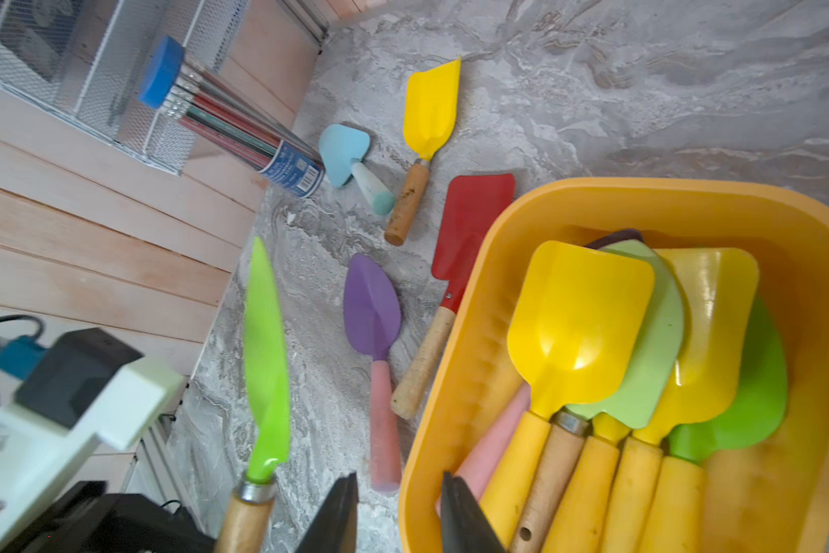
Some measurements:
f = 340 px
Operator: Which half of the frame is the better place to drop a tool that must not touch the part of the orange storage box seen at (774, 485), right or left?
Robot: left
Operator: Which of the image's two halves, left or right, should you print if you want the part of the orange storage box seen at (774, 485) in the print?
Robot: right
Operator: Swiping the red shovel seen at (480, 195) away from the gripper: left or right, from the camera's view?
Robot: right
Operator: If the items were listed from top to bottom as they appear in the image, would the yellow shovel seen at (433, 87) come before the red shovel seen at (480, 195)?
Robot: yes
